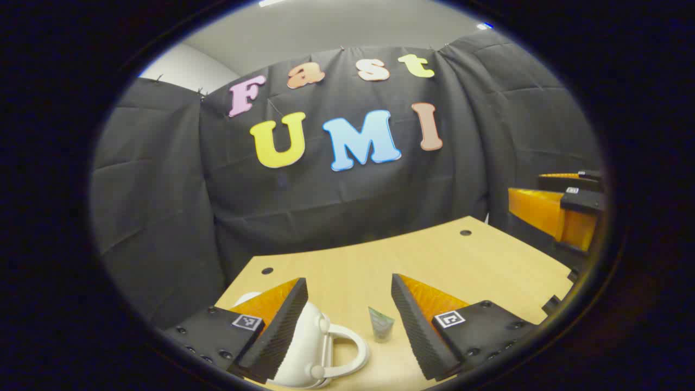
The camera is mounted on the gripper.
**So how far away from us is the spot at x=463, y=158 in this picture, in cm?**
102.0

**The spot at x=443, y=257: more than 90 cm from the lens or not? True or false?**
false

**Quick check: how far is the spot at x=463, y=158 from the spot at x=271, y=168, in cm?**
134.2

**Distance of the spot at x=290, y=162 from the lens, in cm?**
103.2

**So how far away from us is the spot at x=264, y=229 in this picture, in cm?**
105.7

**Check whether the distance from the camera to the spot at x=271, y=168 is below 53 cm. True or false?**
false

